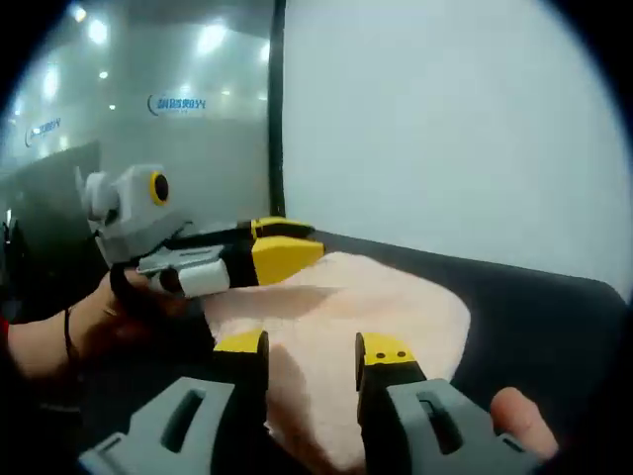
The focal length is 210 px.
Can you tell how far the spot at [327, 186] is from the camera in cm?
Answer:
Depth: 70.5 cm.
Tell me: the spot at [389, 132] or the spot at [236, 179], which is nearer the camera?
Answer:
Going with the spot at [389, 132].
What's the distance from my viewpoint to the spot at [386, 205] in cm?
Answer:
It's 56.3 cm away.
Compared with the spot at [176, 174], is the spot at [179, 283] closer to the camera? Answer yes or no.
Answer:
Yes
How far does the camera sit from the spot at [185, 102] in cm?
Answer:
Roughly 54.5 cm.
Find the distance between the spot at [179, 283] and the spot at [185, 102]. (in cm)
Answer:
Approximately 79.9 cm.
